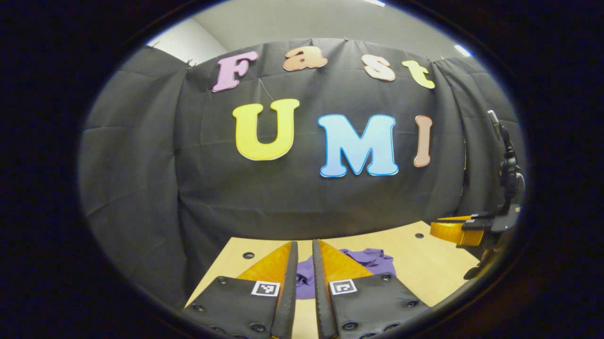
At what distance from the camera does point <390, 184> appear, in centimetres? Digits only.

65.3

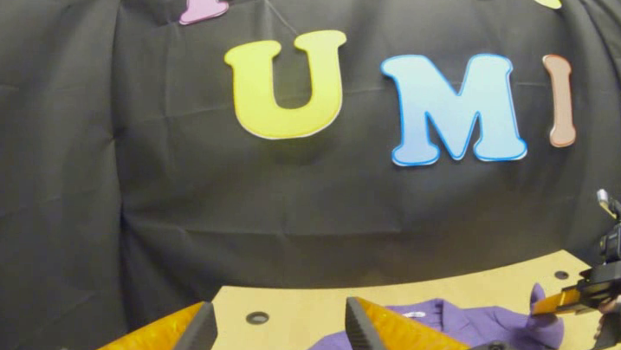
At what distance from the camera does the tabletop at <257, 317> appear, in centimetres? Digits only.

61.7

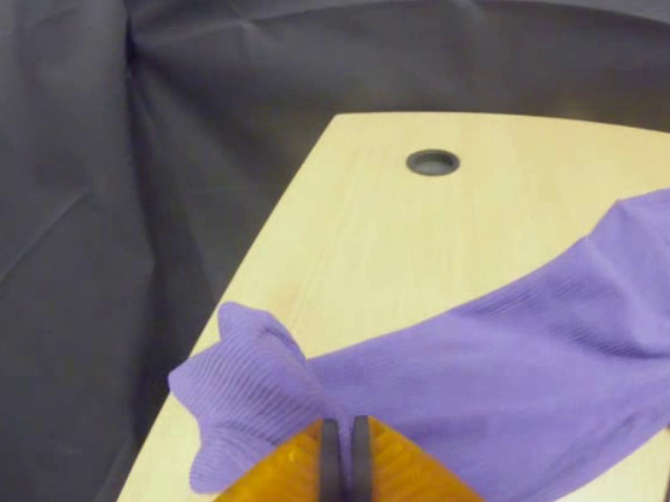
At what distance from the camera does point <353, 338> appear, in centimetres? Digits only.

24.6

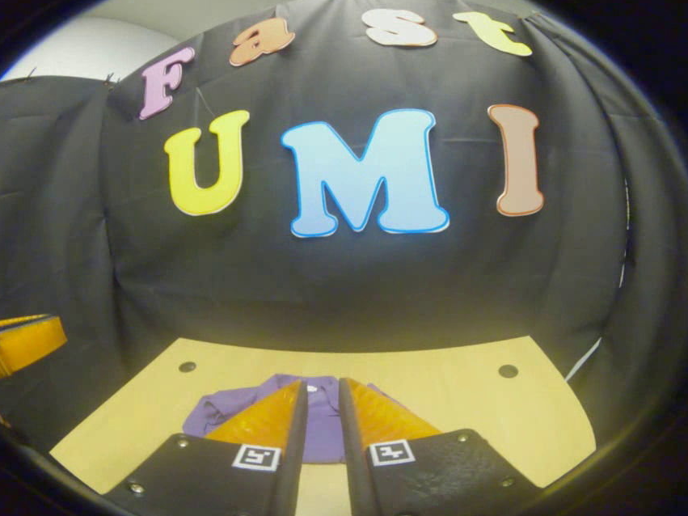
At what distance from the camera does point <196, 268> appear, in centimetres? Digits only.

70.2

